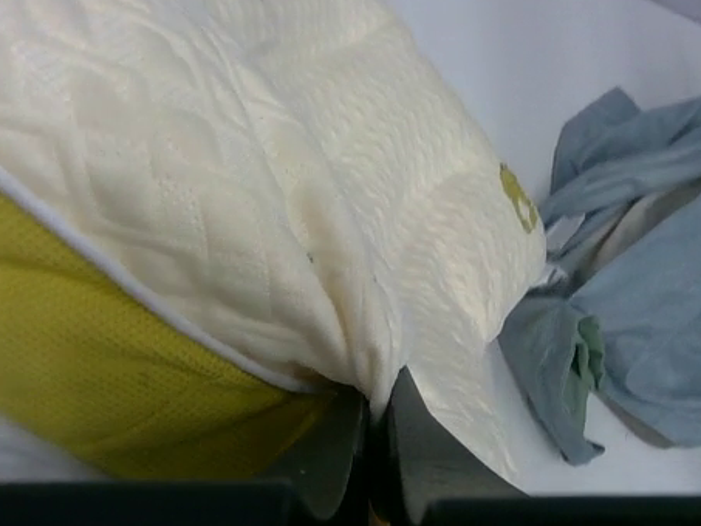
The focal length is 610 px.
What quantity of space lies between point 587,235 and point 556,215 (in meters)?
0.04

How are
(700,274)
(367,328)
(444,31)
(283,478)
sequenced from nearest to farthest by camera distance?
(283,478) < (367,328) < (700,274) < (444,31)

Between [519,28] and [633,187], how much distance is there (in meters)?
0.24

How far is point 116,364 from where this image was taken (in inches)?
5.20

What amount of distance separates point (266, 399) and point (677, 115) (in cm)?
62.3

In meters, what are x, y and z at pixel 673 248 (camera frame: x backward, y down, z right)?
(-0.518, -0.013, 0.284)

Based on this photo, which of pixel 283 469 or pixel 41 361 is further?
pixel 41 361

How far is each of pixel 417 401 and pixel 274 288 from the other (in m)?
0.04

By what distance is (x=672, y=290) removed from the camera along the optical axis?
1.683 ft

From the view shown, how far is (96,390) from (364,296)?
2.44 inches

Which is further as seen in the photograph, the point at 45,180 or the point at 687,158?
the point at 687,158

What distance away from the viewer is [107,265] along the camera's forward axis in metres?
0.13

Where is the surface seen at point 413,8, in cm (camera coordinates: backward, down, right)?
(-64.3, -26.4, 6.7)

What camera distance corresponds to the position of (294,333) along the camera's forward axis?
0.431ft

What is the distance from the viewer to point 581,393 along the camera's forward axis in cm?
46.2

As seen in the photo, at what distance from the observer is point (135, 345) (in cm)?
13.2

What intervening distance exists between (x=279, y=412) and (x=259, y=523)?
10.5cm

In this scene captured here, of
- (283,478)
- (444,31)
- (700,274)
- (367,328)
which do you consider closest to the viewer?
(283,478)

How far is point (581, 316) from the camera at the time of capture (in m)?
0.47

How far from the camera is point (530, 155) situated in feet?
2.09

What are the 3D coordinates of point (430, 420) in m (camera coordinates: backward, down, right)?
(-0.103, 0.027, 0.014)

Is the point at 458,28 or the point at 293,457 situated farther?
the point at 458,28

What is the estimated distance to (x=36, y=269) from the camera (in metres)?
0.13
